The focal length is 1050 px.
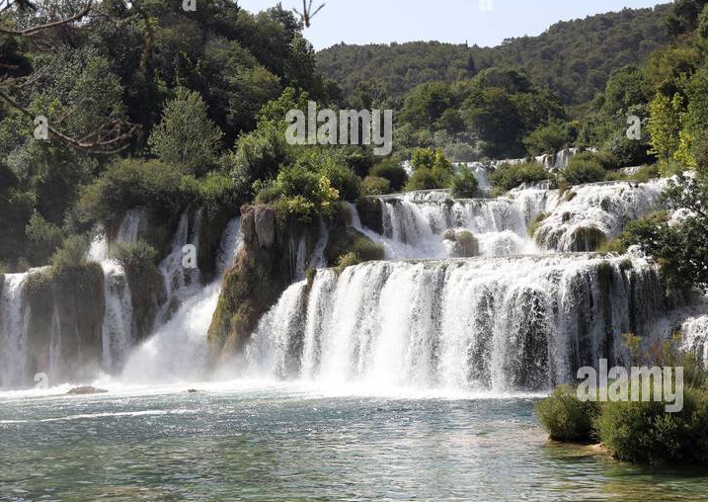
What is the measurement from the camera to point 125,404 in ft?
72.1

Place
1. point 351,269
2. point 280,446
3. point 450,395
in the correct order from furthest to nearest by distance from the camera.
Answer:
point 351,269 > point 450,395 > point 280,446

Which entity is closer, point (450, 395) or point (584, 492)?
point (584, 492)

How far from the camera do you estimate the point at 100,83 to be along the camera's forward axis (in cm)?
4031

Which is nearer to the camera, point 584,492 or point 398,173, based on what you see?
point 584,492

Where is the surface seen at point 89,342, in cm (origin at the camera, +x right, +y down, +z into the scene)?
(-742, 255, 2945)

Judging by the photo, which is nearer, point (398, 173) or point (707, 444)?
point (707, 444)

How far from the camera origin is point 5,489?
11.6 m

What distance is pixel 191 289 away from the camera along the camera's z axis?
102ft

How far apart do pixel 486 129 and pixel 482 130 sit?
0.27 m

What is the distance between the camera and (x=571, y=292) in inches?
851

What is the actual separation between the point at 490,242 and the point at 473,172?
12287 mm

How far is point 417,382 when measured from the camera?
23.2 m

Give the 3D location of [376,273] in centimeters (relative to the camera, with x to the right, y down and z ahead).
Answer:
(54, 52, 2491)

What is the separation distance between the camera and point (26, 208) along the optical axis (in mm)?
34518

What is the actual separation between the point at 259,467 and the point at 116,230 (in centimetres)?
2140

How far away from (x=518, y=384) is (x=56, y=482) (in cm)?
1186

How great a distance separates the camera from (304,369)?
26.2 metres

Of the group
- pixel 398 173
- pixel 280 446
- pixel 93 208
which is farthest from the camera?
pixel 398 173

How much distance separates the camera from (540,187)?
34501 mm

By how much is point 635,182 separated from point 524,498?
65.1ft

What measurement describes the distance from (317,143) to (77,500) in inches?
1095

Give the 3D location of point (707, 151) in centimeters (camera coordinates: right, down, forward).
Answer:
(800, -225, 2369)
